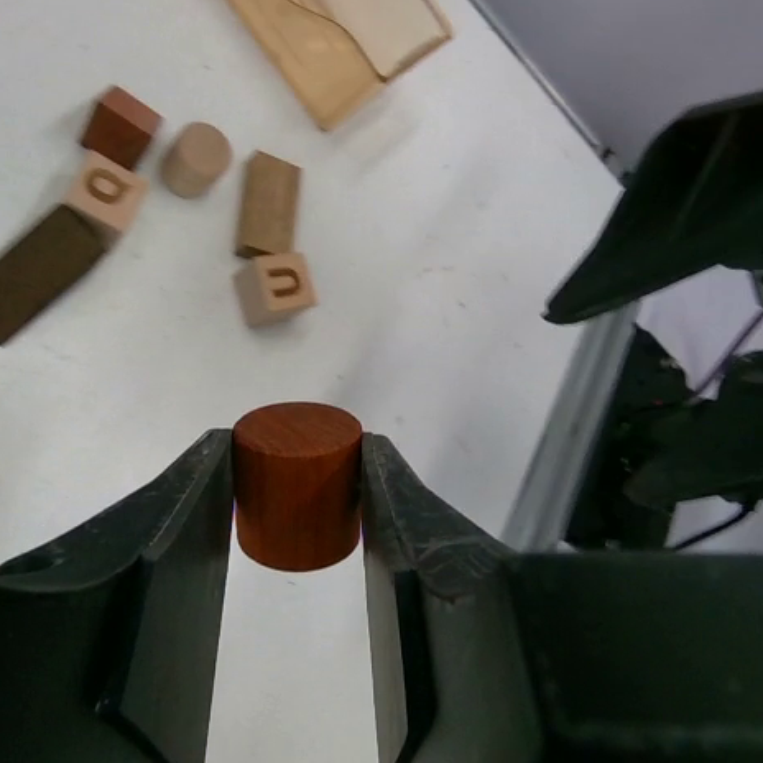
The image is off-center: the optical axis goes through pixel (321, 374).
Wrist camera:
- Tell me the coordinates of the dark wedge in the camera's frame of reference, where the axes are x forward, y left, z up, in cm.
= 28.5, 13.0, 4.5
